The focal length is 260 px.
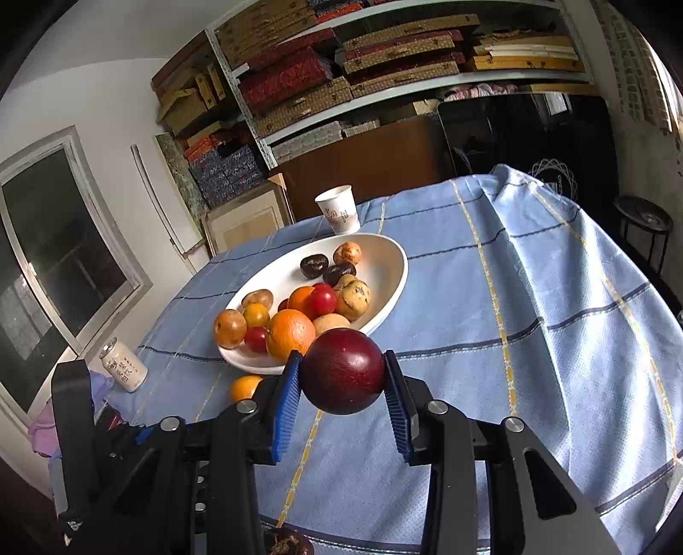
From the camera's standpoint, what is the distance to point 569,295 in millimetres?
188

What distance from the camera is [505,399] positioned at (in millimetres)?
155

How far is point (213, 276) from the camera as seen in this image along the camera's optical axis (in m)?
0.62

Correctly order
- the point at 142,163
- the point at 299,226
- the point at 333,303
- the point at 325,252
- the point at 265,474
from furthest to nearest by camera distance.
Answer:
the point at 142,163 > the point at 299,226 > the point at 325,252 > the point at 333,303 > the point at 265,474

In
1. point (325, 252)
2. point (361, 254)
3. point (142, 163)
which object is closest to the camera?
point (361, 254)

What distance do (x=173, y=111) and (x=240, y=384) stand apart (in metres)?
1.88

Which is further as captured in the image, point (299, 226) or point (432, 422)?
point (299, 226)

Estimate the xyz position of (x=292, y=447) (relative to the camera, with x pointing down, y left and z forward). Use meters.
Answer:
(0.131, 0.042, 0.190)

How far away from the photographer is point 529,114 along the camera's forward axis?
0.74 meters

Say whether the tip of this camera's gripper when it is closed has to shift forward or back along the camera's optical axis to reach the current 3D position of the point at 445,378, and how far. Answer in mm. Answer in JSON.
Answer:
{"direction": "forward", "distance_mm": 64}

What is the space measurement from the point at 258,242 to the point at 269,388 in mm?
654

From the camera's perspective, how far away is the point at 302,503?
0.478 ft

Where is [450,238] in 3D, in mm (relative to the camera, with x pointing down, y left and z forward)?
(-76, -157, 356)

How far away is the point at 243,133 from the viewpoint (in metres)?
1.39

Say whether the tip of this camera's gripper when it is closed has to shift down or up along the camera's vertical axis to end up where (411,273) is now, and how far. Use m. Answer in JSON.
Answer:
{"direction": "up", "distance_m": 0.058}

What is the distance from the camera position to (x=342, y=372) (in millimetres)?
100

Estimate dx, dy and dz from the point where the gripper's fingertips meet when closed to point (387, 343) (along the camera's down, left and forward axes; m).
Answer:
(0.014, -0.042, 0.120)

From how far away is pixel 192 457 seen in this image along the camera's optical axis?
0.06 metres

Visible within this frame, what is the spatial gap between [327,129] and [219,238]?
93.5 centimetres

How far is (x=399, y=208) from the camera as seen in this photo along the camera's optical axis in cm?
50.9

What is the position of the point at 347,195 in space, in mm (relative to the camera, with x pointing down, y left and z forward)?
(-178, -8, 466)

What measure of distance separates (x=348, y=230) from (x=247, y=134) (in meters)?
1.37

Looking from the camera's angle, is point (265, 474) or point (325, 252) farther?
point (325, 252)

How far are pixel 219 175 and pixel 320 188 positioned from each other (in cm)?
73.9

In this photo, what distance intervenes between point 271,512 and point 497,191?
1.870ft

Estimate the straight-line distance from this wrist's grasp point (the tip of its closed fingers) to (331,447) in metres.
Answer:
0.10
